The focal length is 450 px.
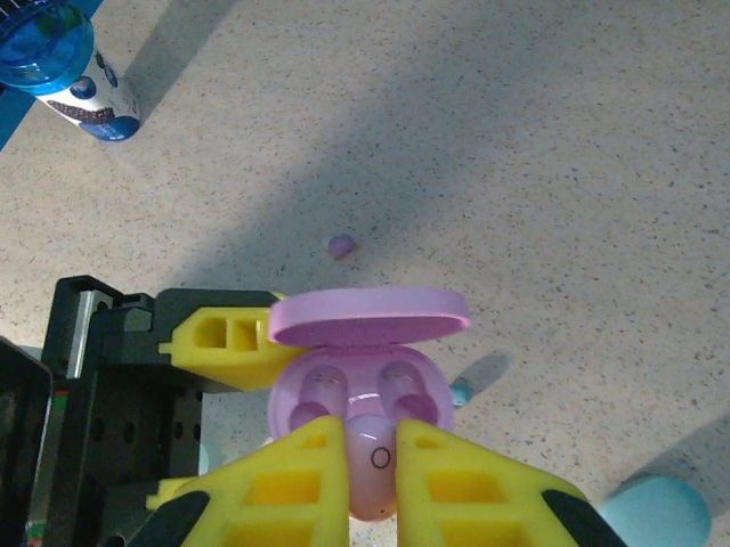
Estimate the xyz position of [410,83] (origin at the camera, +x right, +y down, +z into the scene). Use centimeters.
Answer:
(4.2, -18.8, 42.9)

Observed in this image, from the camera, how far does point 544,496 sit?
61mm

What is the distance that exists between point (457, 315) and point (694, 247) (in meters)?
0.301

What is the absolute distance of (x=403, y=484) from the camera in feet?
0.215

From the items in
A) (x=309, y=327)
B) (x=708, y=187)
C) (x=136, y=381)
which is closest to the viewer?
(x=309, y=327)

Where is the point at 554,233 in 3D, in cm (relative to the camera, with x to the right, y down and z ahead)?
(14.8, -3.6, 35.0)

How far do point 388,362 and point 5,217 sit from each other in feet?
1.715

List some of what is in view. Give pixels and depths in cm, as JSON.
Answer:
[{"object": "tiny purple earbud", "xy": [341, 244], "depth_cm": 37.1}, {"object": "pale pink earbud", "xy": [374, 462], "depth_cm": 8.8}, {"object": "case", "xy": [354, 382], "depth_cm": 13.8}]

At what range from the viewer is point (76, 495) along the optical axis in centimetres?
13.0

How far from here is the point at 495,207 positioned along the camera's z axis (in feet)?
1.205

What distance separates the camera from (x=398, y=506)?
0.225 ft

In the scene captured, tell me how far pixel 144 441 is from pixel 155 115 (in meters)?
0.427

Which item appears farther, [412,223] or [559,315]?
[412,223]

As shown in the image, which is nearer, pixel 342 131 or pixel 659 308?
pixel 659 308

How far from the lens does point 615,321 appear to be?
0.319m

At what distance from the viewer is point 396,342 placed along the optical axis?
14.6 centimetres

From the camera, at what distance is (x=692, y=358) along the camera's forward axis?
30.1 centimetres

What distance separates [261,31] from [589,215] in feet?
1.304
